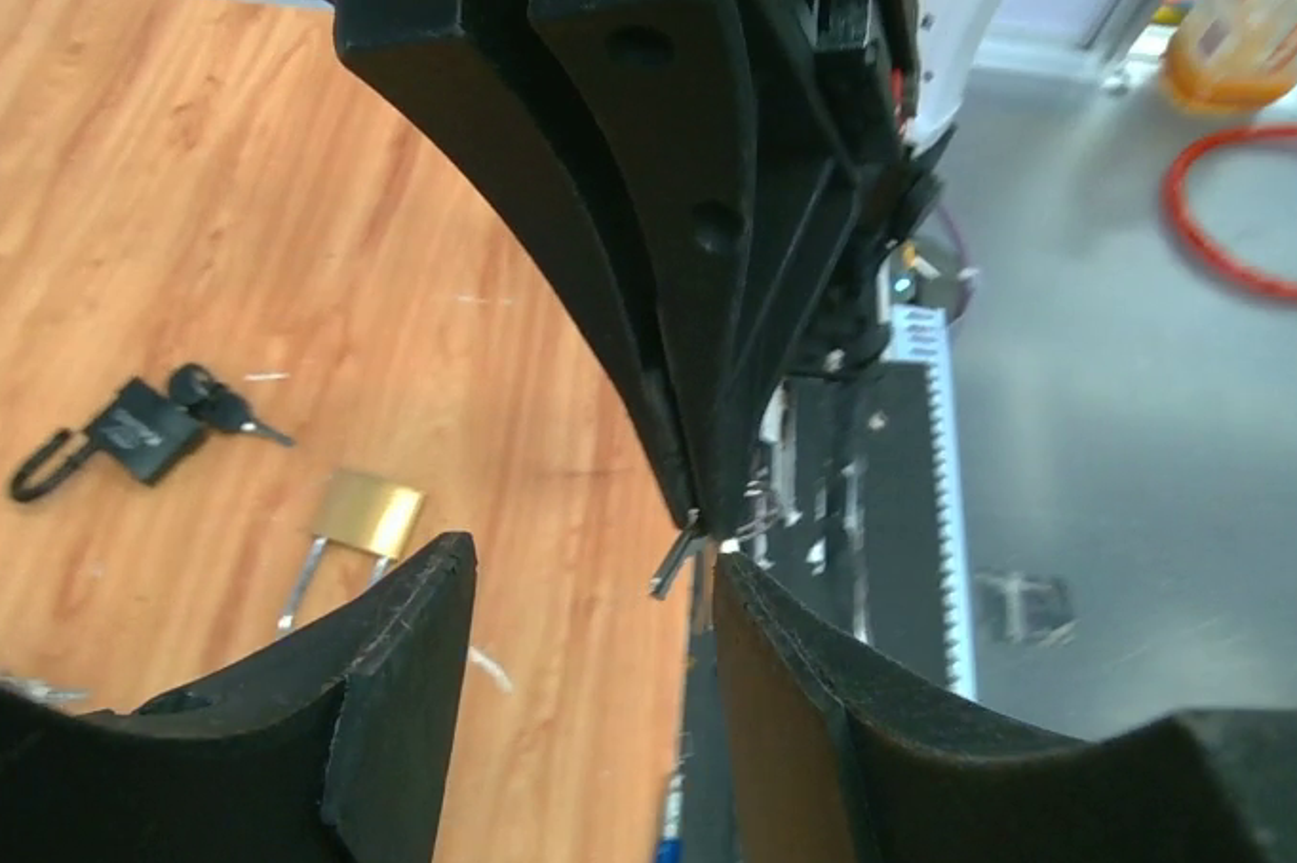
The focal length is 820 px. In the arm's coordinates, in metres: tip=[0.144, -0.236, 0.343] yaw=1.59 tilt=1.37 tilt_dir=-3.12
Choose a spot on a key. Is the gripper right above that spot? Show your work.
Key: pixel (225, 411)
Going straight down, the gripper lands at: (585, 787)
Offset right in the picture ≈ -0.237 m
Offset up in the picture ≈ 0.216 m
Picture right, in the arm's axes = (cos(yaw), sin(yaw)) = (cos(1.59), sin(1.59)) = (-0.019, 1.000)
Picture up, in the arm's axes = (-sin(yaw), cos(yaw)) = (-1.000, -0.019)
Move = offset right × picture right + offset up × picture up = -0.237 × (-0.019, 1.000) + 0.216 × (-1.000, -0.019) = (-0.211, -0.241) m
Goal = tip + move = (0.144, -0.236) + (-0.211, -0.241) = (-0.067, -0.477) m
Distance to move = √((-0.211)² + (-0.241)²) = 0.320 m
Lined up (within 0.02 m)? 0.320 ≥ 0.02, so no
